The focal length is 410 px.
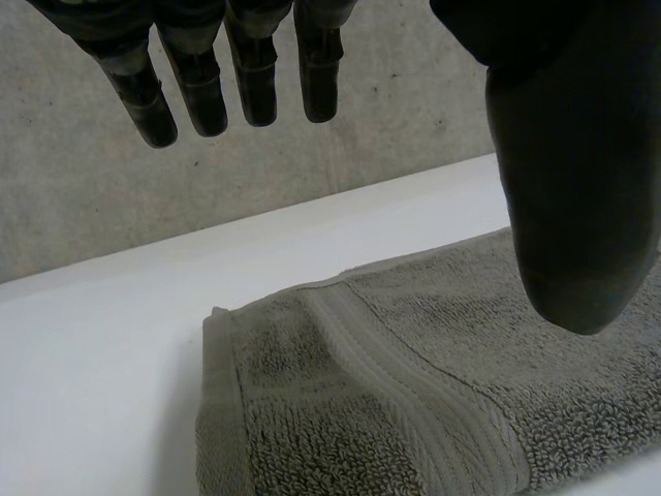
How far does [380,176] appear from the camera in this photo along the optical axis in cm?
70.9

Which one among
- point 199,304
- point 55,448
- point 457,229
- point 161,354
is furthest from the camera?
point 457,229

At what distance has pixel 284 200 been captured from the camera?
0.670 meters

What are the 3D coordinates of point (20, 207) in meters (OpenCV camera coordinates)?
(-0.435, -0.062, 0.561)

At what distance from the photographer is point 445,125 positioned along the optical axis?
720mm

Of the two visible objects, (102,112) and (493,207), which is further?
(102,112)

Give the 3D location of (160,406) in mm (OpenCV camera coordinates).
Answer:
(-101, 91, 237)

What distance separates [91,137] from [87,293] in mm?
261

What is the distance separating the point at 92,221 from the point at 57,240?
5.6cm

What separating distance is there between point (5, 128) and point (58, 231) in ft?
0.486

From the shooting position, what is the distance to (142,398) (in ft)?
0.802

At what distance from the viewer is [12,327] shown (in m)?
0.372

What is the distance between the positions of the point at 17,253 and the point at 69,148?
171 mm

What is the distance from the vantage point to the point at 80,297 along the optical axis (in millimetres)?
415

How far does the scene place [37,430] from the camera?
233mm

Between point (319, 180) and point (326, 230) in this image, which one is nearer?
point (326, 230)

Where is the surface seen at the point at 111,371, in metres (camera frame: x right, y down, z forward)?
(-0.151, 0.082, 0.276)

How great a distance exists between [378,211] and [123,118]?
0.383m

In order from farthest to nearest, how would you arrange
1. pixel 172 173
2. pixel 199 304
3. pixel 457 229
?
1. pixel 172 173
2. pixel 457 229
3. pixel 199 304

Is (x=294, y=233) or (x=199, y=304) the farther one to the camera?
(x=294, y=233)

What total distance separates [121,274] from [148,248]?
117mm

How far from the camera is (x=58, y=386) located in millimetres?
269

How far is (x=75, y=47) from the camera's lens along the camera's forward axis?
0.531m
